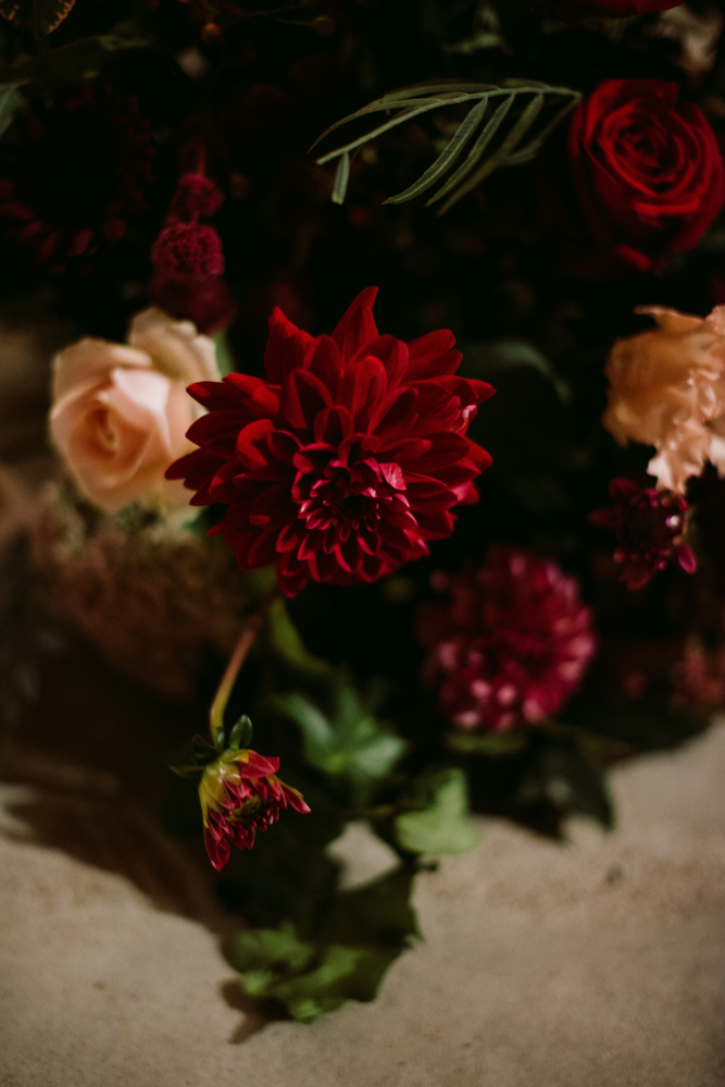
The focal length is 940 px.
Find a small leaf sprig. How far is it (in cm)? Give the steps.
Pixel: (469, 127)
Opposite edges: (319, 164), (579, 99)
Apparent size = √((579 − 319)² + (164 − 99)²) = 268 px
Actual size ≈ 9.5 cm
Depth = focal length × actual size / apparent size = 940 × 9.5 / 268 = 33.3 cm
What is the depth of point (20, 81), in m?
0.328
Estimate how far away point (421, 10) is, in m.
0.363
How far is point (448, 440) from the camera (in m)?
0.285
